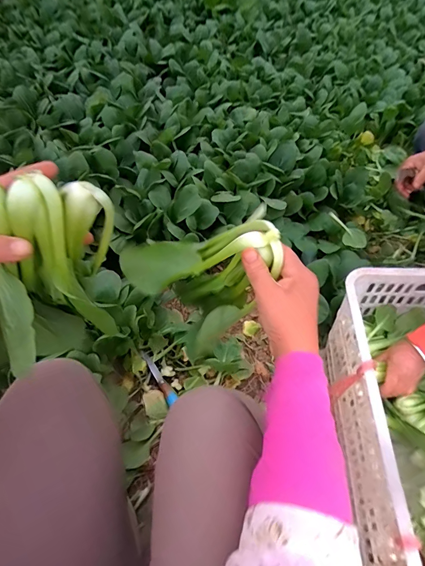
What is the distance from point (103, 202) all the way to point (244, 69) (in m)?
1.454

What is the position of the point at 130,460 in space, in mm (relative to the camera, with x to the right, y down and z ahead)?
(-156, 337, 652)

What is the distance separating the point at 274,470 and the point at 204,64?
1639mm

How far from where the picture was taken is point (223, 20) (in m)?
1.657

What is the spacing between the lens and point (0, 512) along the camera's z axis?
0.376m

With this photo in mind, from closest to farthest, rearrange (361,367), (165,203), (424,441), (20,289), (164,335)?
(20,289)
(361,367)
(424,441)
(164,335)
(165,203)

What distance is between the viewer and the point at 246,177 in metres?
1.047

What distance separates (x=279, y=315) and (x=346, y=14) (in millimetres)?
2200

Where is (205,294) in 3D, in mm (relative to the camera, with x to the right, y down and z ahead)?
(-8, 13, 387)

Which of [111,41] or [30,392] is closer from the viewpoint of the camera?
[30,392]

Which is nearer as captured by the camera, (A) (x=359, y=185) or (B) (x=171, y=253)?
(B) (x=171, y=253)

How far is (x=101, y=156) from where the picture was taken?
0.942 m

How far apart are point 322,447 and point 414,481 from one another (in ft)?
1.465

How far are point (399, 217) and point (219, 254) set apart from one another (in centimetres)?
97.4

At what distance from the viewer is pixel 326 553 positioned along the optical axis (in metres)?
0.215

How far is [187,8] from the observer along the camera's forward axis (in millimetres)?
1780

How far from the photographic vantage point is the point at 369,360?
54.2cm

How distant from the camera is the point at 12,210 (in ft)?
0.810

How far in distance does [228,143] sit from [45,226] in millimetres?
997

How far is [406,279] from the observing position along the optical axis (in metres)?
0.668

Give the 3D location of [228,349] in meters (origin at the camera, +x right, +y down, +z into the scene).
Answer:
(0.040, 0.162, 0.827)

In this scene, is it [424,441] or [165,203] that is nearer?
[424,441]

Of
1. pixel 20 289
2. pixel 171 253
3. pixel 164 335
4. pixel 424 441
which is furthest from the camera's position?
pixel 164 335
